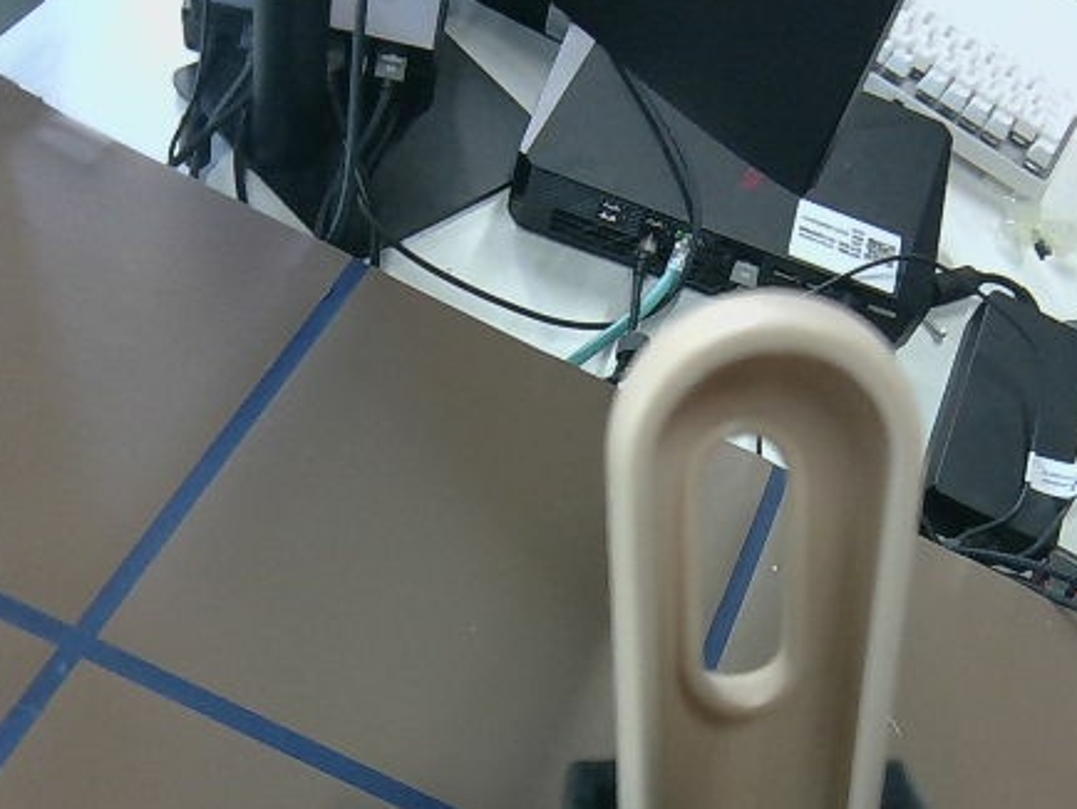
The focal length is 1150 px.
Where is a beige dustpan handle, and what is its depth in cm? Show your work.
Position in the image: (750, 773)
Endpoints: (619, 734), (884, 734)
Apparent span = 884 - 619 = 265 px
Real span ≈ 3.1 cm
Depth = focal length × real span / apparent span = 1150 × 3.1 / 265 = 13.5 cm
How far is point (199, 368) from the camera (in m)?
0.556
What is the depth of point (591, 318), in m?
0.692
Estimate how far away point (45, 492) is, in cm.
50.2
